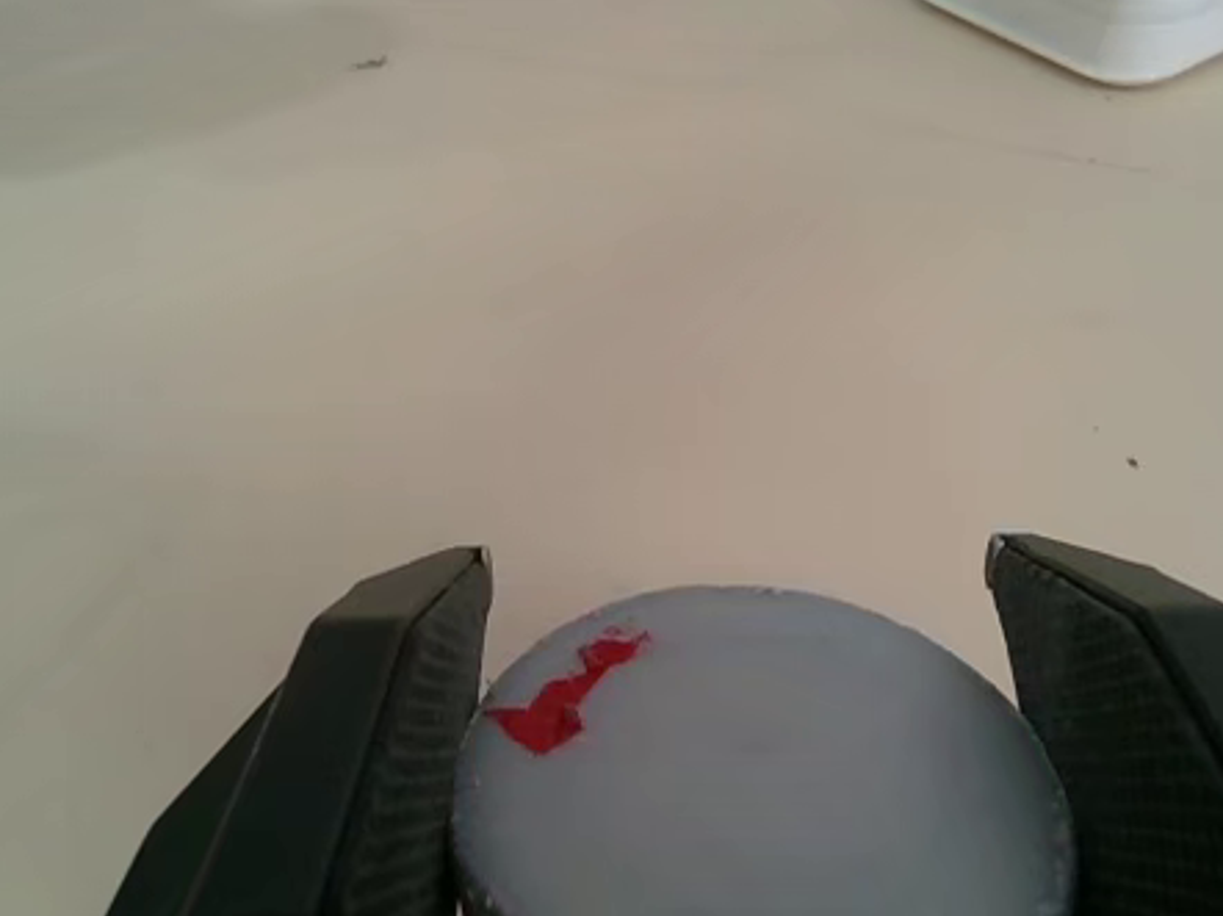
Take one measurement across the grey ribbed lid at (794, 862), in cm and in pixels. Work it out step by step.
Real size ≈ 4.2 cm
Endpoints: (455, 828), (1069, 890)
Apparent size = √((1069 − 455)² + (890 − 828)²) = 617 px
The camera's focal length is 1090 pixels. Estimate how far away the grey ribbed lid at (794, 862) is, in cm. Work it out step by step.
Distance = focal length × real size / apparent size = 1090 × 4.2 / 617 = 7.4 cm
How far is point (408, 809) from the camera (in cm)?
6.9
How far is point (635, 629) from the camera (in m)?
0.091
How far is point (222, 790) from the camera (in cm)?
6.5
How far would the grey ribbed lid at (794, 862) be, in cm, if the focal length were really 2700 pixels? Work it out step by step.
Distance = focal length × real size / apparent size = 2700 × 4.2 / 617 = 18.4 cm
